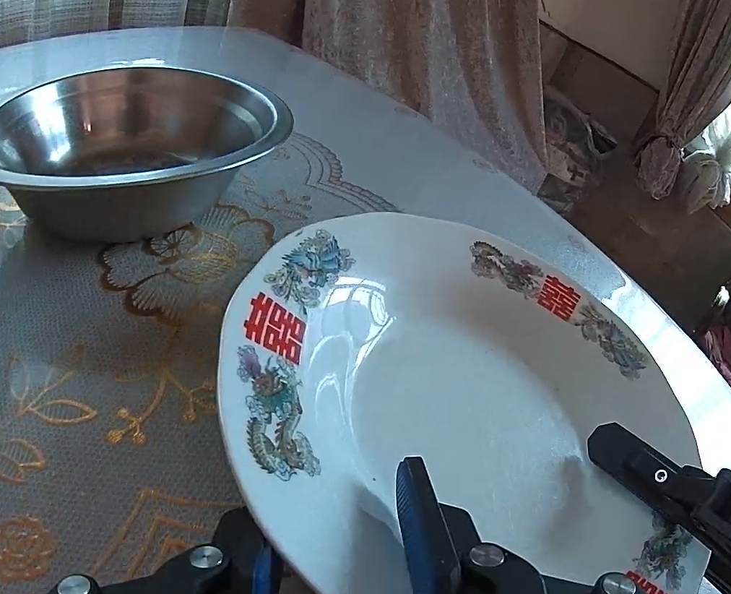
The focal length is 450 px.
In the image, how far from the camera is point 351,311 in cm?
17.5

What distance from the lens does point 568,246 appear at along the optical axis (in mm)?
352

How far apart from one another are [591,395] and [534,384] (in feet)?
0.094

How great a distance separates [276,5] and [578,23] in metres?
1.632

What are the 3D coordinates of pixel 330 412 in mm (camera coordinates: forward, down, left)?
(143, 38, 12)

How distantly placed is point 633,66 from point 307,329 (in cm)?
213.9

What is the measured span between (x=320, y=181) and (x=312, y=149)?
0.171 feet

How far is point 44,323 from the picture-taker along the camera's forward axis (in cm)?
14.7

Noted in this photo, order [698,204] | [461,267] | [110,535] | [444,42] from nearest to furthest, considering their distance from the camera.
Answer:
1. [110,535]
2. [461,267]
3. [444,42]
4. [698,204]

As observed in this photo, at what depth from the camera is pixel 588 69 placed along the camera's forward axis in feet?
5.592

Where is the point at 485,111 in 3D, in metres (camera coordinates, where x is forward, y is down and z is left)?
(1.117, -0.516, -0.329)

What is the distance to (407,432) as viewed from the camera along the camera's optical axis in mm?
156

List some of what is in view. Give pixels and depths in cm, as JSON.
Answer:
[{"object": "stainless steel bowl", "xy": [130, 152], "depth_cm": 23.7}]

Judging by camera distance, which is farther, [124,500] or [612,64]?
[612,64]

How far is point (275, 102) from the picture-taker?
0.772 ft

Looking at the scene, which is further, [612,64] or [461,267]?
[612,64]

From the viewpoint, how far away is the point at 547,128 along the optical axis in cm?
177.8

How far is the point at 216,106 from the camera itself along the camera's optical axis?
23.7 cm
